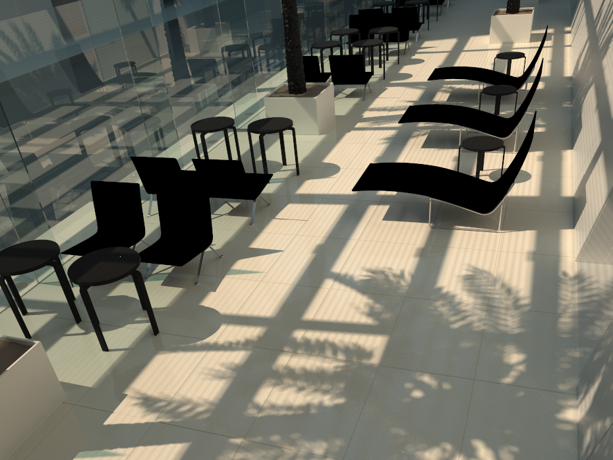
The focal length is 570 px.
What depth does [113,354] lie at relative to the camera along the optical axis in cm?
550

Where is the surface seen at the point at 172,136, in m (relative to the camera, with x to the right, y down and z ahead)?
(-1.95, -1.33, 8.77)

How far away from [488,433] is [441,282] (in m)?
2.20

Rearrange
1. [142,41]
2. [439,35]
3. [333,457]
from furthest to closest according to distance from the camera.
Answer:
[439,35] → [142,41] → [333,457]

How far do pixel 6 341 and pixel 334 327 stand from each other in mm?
2923

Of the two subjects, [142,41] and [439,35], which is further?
[439,35]

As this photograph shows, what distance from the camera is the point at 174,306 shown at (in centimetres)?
617

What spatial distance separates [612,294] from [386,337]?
90.5 inches

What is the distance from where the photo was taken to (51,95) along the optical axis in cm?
713

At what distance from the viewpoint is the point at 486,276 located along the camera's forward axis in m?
6.14

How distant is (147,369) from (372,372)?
2.09 metres

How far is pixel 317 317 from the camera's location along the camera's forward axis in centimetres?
574

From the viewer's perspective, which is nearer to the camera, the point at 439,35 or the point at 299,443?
the point at 299,443

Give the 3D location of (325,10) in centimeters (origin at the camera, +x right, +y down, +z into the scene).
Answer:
(49, -542, 1584)

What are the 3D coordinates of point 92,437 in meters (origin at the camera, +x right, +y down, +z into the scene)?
(-1.76, 1.68, 4.48)

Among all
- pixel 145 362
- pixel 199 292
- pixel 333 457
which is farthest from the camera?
pixel 199 292

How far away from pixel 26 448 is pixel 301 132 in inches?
304

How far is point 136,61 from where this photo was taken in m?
8.43

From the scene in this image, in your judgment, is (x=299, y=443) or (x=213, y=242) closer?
(x=299, y=443)

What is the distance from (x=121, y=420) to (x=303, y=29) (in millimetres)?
10529

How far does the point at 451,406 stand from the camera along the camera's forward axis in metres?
4.44

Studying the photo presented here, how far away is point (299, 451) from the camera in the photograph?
416 cm

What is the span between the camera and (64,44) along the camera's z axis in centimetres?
733
